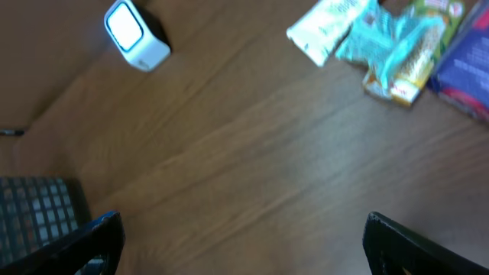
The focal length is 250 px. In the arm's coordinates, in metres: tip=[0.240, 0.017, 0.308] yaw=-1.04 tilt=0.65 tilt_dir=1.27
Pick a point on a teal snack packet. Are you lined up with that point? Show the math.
Teal snack packet: pixel (377, 46)
Going straight down, the gripper lands at: (338, 166)
Error right in the image: about 0.055 m
Error up in the image: about 0.158 m
Image right, in the arm's axes = (cos(yaw), sin(yaw)) = (cos(-1.04), sin(-1.04)) = (0.506, -0.862)
Image up, in the arm's axes = (-sin(yaw), cos(yaw)) = (0.862, 0.506)
Move = error right * image right + error up * image up = 0.055 * (0.506, -0.862) + 0.158 * (0.862, 0.506) = (0.164, 0.033) m
New position = tip + move = (0.240, 0.017) + (0.164, 0.033) = (0.404, 0.050) m
Distance to move = sqrt(0.164^2 + 0.033^2) = 0.167 m
Lined up (within 0.02 m)? 0.167 >= 0.02, so no
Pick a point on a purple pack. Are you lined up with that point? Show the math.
Purple pack: pixel (459, 79)
Going straight down, the gripper lands at: (338, 166)
Error right in the image: about 0.134 m
Error up in the image: about 0.106 m
Image right, in the arm's axes = (cos(yaw), sin(yaw)) = (cos(-1.04), sin(-1.04)) = (0.506, -0.862)
Image up, in the arm's axes = (-sin(yaw), cos(yaw)) = (0.862, 0.506)
Move = error right * image right + error up * image up = 0.134 * (0.506, -0.862) + 0.106 * (0.862, 0.506) = (0.159, -0.062) m
New position = tip + move = (0.240, 0.017) + (0.159, -0.062) = (0.399, -0.045) m
Distance to move = sqrt(0.159^2 + (-0.062)^2) = 0.171 m
Lined up (within 0.02 m)? 0.171 >= 0.02, so no
